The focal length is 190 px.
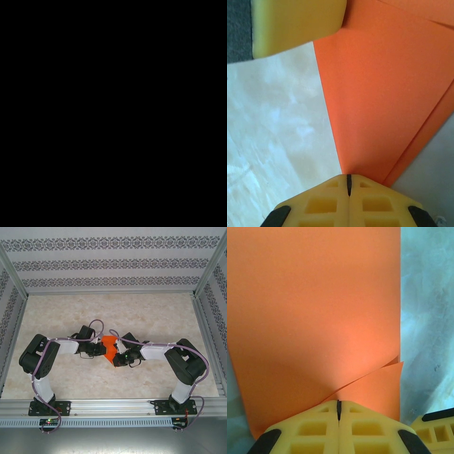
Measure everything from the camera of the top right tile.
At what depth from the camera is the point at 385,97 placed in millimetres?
75

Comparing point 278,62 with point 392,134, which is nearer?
point 392,134

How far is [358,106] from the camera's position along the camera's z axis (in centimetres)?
8.4

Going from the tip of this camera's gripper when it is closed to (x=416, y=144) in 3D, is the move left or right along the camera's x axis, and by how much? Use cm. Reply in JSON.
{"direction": "right", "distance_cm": 2.4}

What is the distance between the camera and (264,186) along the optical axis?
0.15 m

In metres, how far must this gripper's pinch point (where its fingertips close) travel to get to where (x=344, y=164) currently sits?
0.01

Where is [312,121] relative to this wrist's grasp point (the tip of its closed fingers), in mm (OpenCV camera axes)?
(-21, -32, 12)

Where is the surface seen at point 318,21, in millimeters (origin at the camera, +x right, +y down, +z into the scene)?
(-8, -34, 68)

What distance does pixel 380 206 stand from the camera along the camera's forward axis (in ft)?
0.23

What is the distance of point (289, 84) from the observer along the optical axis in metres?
0.11

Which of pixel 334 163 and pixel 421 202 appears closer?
pixel 421 202

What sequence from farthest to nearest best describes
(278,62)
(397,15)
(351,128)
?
(278,62), (351,128), (397,15)

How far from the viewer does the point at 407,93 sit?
0.07 metres

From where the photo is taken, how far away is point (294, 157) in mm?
120

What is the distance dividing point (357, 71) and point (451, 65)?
3.7 cm

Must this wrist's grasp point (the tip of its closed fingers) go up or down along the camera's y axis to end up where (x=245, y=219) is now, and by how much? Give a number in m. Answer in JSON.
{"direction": "down", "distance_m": 0.068}

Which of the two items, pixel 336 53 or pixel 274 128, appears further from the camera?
pixel 274 128

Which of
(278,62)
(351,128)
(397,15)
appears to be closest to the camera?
(397,15)

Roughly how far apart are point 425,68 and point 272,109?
0.10m

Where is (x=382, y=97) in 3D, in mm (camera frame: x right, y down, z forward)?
(17, -7, 76)

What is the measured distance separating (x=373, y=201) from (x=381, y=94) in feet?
0.14

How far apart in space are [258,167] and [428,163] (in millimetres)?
131

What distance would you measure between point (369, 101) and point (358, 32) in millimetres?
29

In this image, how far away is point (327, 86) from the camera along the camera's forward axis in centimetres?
9.4

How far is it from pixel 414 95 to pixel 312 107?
0.06 m

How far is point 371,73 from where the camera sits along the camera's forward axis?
0.08 metres

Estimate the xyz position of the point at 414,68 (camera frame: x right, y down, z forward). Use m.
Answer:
(0.027, -0.016, 0.066)
